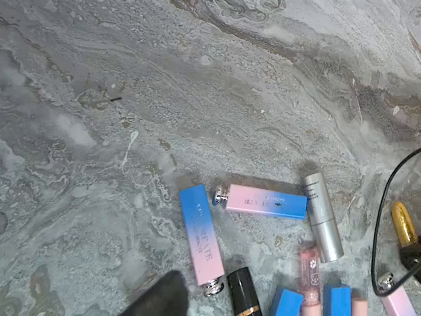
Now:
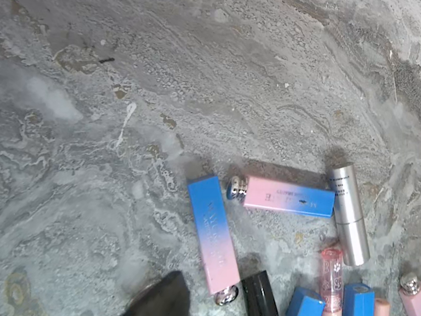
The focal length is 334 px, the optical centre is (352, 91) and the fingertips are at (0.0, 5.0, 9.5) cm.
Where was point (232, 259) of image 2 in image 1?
[217, 255]
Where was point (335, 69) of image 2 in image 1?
[304, 96]
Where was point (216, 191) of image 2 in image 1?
[203, 199]
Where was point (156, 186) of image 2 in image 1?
[153, 197]
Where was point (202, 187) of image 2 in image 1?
[189, 193]
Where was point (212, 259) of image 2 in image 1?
[200, 255]
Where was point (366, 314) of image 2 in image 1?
[343, 309]
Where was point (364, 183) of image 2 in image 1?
[337, 191]
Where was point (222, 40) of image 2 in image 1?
[207, 79]
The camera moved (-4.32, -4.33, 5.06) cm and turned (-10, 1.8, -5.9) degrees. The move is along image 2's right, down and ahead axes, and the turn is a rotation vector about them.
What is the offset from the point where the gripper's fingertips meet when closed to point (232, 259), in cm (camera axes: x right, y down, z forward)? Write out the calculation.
Same point in image 1: (217, 255)
Lens distortion: small
Corrected for the turn = (217, 255) rotated by (10, -1.8, 5.9) degrees = (201, 175)
Shift in y = 175 - 259 = -84 px
Pixels from centre = 175 - 91 = 84 px
Depth = (focal length · move down - pixels from centre · move ahead) / shift = (334 · (-4.33) - 84 · 5.06) / (-84) = (-1446.22 - 425.04) / (-84) = -1871.26 / (-84) = 22.3 cm
Right of the camera ≈ -8.0 cm
Down from the camera ≈ 10.5 cm
Offset = (right, down, depth) - fingertips = (-8.0, 10.5, 22.3) - (0.0, 5.0, 9.5) = (-8.0, 5.5, 12.8) cm
Is that point where the fingertips would close? no
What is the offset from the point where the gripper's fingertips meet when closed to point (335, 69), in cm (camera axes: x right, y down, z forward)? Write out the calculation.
Same point in image 1: (304, 96)
Lens distortion: small
Corrected for the turn = (304, 96) rotated by (10, -1.8, 5.9) degrees = (295, 32)
Shift in x = 295 - 335 = -40 px
Pixels from centre = 295 - 352 = -57 px
Depth = (focal length · move right - pixels from centre · move ahead) / shift = (334 · (-4.32) - (-57) · 5.06) / (-40) = (-1442.88 - (-288.42)) / (-40) = -1154.46 / (-40) = 28.9 cm
Right of the camera = (x - centre x) · depth / focal length = (335 - 352) · 28.9 / 334 = -1.5 cm
Down from the camera = (y - centre y) · depth / focal length = (69 - 91) · 28.9 / 334 = -1.9 cm
Offset = (right, down, depth) - fingertips = (-1.5, -1.9, 28.9) - (0.0, 5.0, 9.5) = (-1.5, -6.9, 19.4) cm
Is that point where the fingertips would close? no
